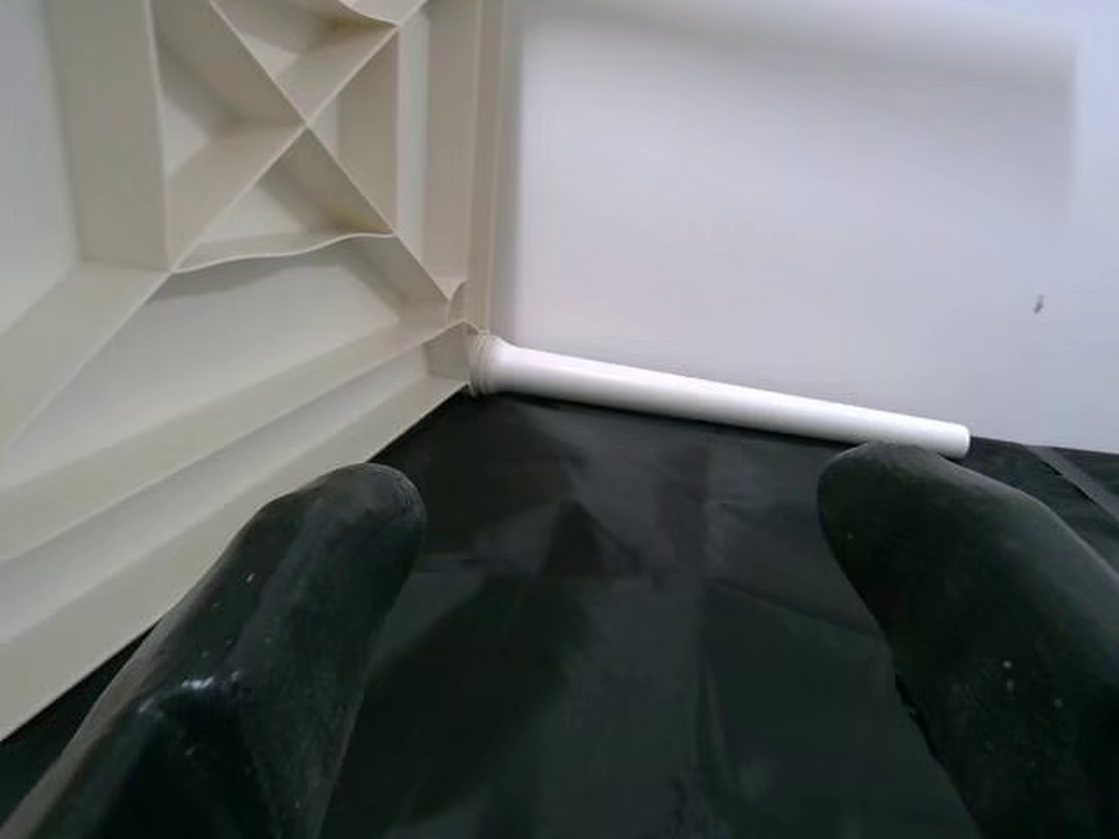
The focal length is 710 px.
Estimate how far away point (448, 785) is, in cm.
22.7
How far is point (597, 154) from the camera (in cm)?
53.1
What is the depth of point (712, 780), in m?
0.241
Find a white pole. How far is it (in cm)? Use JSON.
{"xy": [507, 367], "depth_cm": 52.4}
